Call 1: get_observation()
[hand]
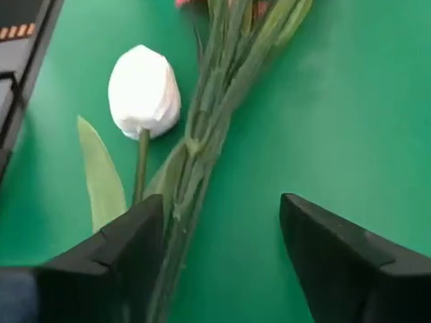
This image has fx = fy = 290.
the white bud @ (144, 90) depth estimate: 13.0 centimetres
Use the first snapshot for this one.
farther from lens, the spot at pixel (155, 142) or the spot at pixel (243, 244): the spot at pixel (155, 142)
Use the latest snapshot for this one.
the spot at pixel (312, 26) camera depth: 15.9 centimetres
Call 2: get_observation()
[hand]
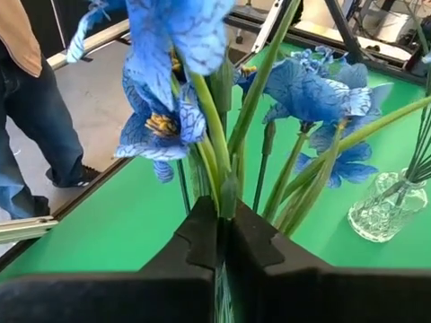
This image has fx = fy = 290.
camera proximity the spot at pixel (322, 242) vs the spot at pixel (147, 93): the spot at pixel (147, 93)
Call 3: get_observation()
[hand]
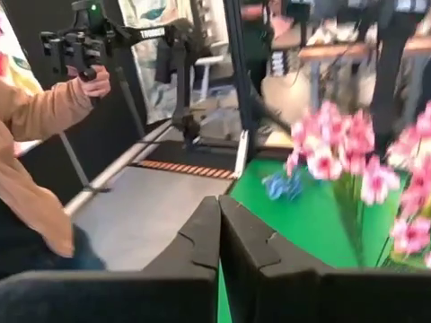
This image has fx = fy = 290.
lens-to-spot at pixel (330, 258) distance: 65.8 centimetres
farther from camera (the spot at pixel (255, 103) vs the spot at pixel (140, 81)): the spot at pixel (140, 81)
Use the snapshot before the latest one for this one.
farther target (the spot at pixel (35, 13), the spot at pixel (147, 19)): the spot at pixel (35, 13)
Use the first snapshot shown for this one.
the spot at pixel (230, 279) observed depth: 11.1 centimetres
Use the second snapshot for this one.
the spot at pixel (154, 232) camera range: 42.9 centimetres
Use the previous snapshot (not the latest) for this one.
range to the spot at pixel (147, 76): 8.6 centimetres
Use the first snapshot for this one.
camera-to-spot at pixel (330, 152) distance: 12.6 centimetres
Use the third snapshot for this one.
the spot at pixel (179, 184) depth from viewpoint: 250.9 centimetres
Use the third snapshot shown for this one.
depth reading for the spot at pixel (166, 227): 204.7 centimetres
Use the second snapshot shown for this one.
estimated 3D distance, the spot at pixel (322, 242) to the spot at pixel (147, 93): 42.7 centimetres
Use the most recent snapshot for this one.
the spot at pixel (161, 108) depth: 353.7 centimetres
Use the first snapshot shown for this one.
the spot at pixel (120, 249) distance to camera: 6.3 centimetres
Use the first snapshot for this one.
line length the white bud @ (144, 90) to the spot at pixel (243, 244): 8.0 centimetres
